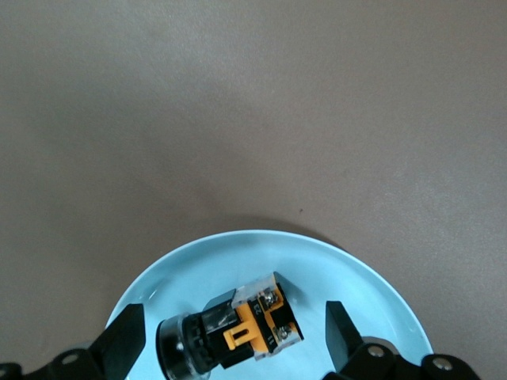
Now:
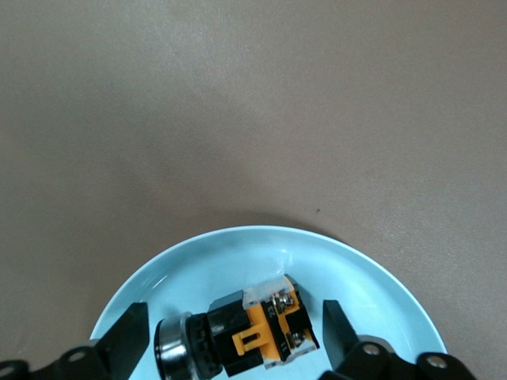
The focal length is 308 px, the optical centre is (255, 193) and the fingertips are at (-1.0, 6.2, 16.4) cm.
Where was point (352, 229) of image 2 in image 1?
[333, 225]
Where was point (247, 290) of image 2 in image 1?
[239, 288]
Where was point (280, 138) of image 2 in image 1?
[274, 137]
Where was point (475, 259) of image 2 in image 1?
[454, 246]
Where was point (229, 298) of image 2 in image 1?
[222, 298]
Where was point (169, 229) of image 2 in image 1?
[169, 234]
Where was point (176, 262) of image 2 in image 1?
[175, 266]
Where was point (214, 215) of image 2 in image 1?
[211, 220]
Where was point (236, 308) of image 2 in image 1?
[226, 308]
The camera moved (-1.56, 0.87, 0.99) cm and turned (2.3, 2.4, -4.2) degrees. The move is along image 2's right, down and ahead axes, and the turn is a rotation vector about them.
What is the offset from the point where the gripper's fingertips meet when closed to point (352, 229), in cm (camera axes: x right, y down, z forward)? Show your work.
In image 1: (333, 225)
Lens distortion: small
Without the rotation = (333, 225) rotated by (-2.3, -2.4, 4.2) degrees = (317, 242)
Parallax in x = 317 − 352 = -35 px
Pixels from centre = 317 − 255 = 62 px
Depth = (focal length × move right − pixels from centre × move ahead) / parallax = (308 × (-1.56) − 62 × 0.99) / (-35) = (-480.48 − 61.38) / (-35) = -541.86 / (-35) = 15.5 cm
Right of the camera = (x − centre x) × depth / focal length = (352 − 255) × 15.5 / 308 = 4.9 cm
Down from the camera = (y − centre y) × depth / focal length = (229 − 193) × 15.5 / 308 = 1.8 cm
From the fingertips = (right, down, depth) − fingertips = (4.9, 1.8, 15.5) − (-1.0, 6.2, 16.4) = (5.9, -4.4, -0.9) cm
Between the fingers? no
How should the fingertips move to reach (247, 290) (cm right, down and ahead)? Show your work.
In image 1: (239, 288)
Lens distortion: small
Without the rotation = (239, 288) rotated by (-2.3, -2.4, 4.2) degrees = (218, 300)
Parallax in x = 218 − 247 = -29 px
Pixels from centre = 218 − 255 = -37 px
Depth = (focal length × move right − pixels from centre × move ahead) / parallax = (308 × (-1.56) − (-37) × 0.99) / (-29) = (-480.48 − (-36.63)) / (-29) = -443.85 / (-29) = 15.3 cm
Right of the camera = (x − centre x) × depth / focal length = (247 − 255) × 15.3 / 308 = -0.4 cm
Down from the camera = (y − centre y) × depth / focal length = (290 − 193) × 15.3 / 308 = 4.8 cm
From the fingertips = (right, down, depth) − fingertips = (-0.4, 4.8, 15.3) − (-1.0, 6.2, 16.4) = (0.6, -1.4, -1.1) cm
Between the fingers? maybe
